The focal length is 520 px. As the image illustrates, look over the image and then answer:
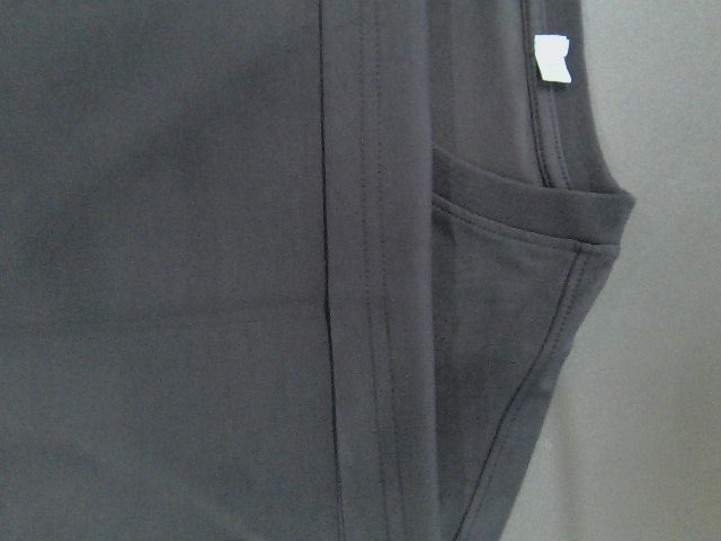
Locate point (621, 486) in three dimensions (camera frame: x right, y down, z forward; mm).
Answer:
(95, 80, 191)

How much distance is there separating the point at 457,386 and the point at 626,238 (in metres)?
0.09

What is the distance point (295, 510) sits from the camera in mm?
185

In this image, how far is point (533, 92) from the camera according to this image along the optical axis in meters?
0.20

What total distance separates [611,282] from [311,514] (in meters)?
0.14

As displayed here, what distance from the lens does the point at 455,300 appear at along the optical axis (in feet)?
0.63

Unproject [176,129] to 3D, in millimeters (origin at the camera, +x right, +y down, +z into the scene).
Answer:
(-69, -52, 192)

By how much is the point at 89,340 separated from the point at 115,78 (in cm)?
9.7

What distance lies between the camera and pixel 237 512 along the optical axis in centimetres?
18.5

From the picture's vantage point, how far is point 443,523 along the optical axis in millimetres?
187

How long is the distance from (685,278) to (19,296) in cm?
24.6

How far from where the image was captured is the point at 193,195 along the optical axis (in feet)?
0.63

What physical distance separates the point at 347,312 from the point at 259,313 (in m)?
0.03

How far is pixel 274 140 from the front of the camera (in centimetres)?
19.3

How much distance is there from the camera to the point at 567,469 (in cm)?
19.1

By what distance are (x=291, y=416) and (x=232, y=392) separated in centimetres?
2.3

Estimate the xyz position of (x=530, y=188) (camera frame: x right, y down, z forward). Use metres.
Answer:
(0.062, -0.030, 0.192)

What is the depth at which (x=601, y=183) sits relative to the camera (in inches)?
7.67
